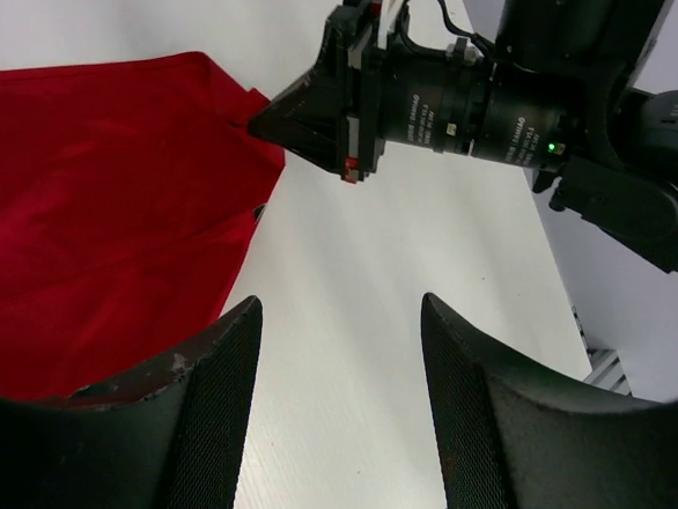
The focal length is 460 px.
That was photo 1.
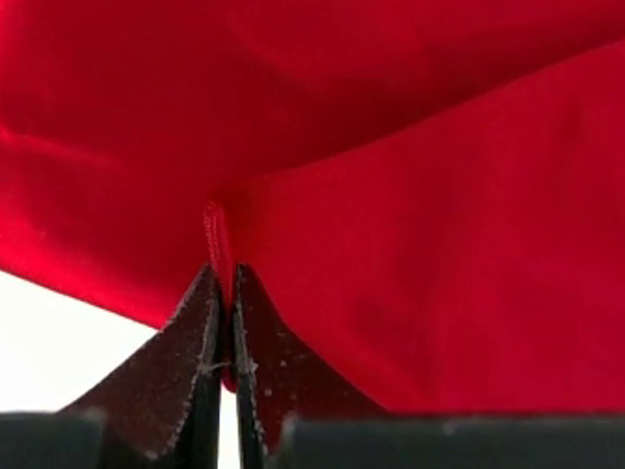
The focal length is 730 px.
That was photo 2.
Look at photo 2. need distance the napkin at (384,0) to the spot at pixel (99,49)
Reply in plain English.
Straight-line distance, the napkin at (384,0) to the spot at pixel (99,49): 3.2 inches.
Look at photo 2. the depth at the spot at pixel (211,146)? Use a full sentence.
The z-distance from the camera to the spot at pixel (211,146) is 8.0 inches.
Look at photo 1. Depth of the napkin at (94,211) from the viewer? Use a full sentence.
Along the camera's viewing axis, the napkin at (94,211) is 13.8 inches out.
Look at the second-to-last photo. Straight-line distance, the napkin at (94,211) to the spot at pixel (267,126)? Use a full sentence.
The distance of the napkin at (94,211) from the spot at pixel (267,126) is about 6.2 inches.
